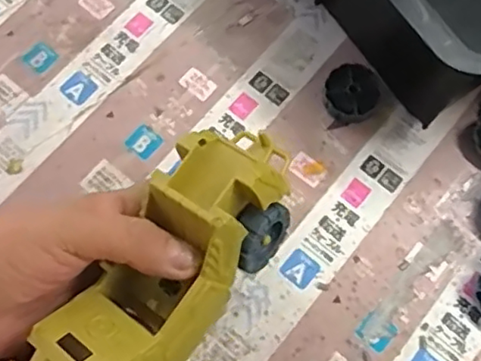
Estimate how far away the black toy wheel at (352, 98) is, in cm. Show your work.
Edges: (348, 62), (348, 125)
Physical size ≈ 4.2 cm
Size in pixels = 125 − 62 = 63 px
Focal length ≈ 600 px
Distance from the camera = focal length × physical size / size in pixels = 600 × 4.2 / 63 = 40.0 cm
